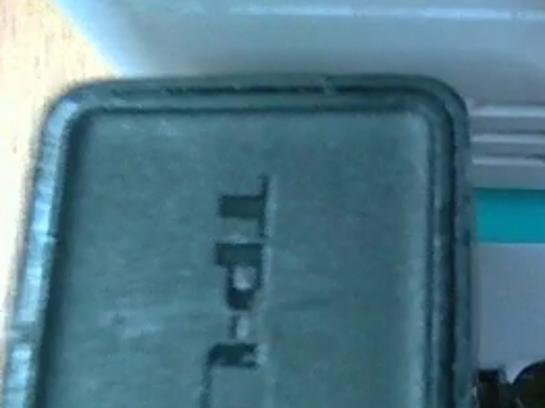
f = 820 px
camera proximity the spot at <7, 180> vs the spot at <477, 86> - The spot at <477, 86>
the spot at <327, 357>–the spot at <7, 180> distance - 0.108 m
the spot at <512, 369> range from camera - 0.084 m
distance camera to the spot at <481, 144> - 0.071 m
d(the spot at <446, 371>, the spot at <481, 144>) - 0.033 m
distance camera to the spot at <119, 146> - 0.050 m
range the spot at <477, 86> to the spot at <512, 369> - 0.038 m
